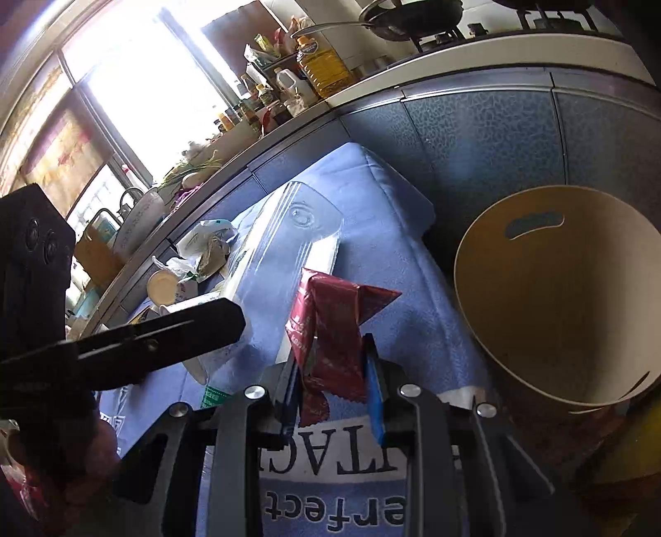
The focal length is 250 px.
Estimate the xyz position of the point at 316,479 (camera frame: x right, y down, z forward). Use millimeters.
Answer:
(-8, 103, 103)

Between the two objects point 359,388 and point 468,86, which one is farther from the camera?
point 468,86

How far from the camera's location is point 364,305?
11.3 centimetres

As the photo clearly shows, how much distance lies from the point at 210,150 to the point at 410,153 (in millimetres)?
1031

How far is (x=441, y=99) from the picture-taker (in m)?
0.366

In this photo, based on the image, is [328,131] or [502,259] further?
[328,131]

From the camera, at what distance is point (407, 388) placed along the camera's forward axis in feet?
0.258

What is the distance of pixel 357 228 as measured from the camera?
0.201 m

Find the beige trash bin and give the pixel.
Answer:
[558,297]

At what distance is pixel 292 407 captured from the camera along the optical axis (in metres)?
0.083

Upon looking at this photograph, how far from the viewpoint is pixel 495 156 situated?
0.357m

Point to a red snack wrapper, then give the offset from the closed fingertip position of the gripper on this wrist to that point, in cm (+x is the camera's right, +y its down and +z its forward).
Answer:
(331, 330), offset (-0.1, -1.6, -2.5)

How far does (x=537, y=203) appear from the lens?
180 millimetres

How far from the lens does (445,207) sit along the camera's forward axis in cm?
64.0

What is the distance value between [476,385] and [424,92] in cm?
53.8

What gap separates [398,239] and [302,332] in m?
0.104

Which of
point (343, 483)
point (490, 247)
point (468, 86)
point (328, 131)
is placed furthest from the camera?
point (328, 131)

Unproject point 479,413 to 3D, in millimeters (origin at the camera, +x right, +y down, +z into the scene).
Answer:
(48, 43, 65)

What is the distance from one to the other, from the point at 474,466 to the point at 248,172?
0.906 meters
